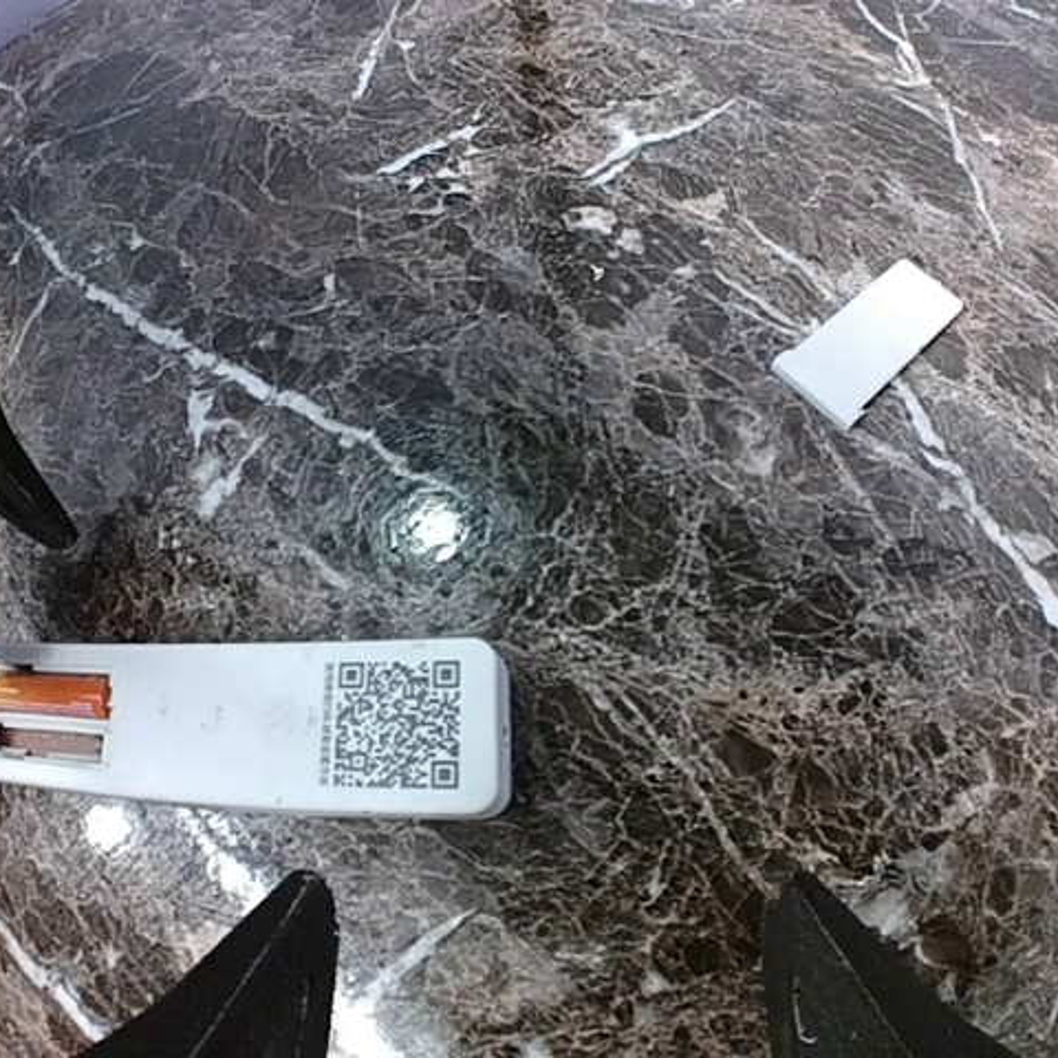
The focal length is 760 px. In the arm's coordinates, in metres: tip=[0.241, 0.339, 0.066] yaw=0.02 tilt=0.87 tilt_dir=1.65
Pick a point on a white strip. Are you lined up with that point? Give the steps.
White strip: at (170, 340)
Spot straight below the gripper: (573, 892)
Error right in the picture ≈ -0.126 m
Error up in the picture ≈ 0.154 m
Picture right, in the arm's axes = (cos(yaw), sin(yaw)) = (cos(0.02), sin(0.02)) = (1.000, 0.020)
Picture up, in the arm's axes = (-sin(yaw), cos(yaw)) = (-0.020, 1.000)
Move = error right × picture right + error up × picture up = -0.126 × (1.000, 0.020) + 0.154 × (-0.020, 1.000) = (-0.129, 0.151) m
Goal = tip + move = (0.241, 0.339) + (-0.129, 0.151) = (0.112, 0.490) m
Length of the move = √((-0.129)² + 0.151²) = 0.199 m
Lined up (within 0.02 m)? 0.199 ≥ 0.02, so no
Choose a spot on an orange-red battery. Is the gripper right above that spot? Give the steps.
Orange-red battery: at (14, 693)
Spot straight below the gripper: (573, 892)
Error right in the picture ≈ -0.137 m
Error up in the picture ≈ 0.036 m
Picture right, in the arm's axes = (cos(yaw), sin(yaw)) = (cos(0.02), sin(0.02)) = (1.000, 0.020)
Picture up, in the arm's axes = (-sin(yaw), cos(yaw)) = (-0.020, 1.000)
Move = error right × picture right + error up × picture up = -0.137 × (1.000, 0.020) + 0.036 × (-0.020, 1.000) = (-0.138, 0.033) m
Goal = tip + move = (0.241, 0.339) + (-0.138, 0.033) = (0.103, 0.372) m
Length of the move = √((-0.138)² + 0.033²) = 0.142 m
Lined up (within 0.02 m)? 0.142 ≥ 0.02, so no
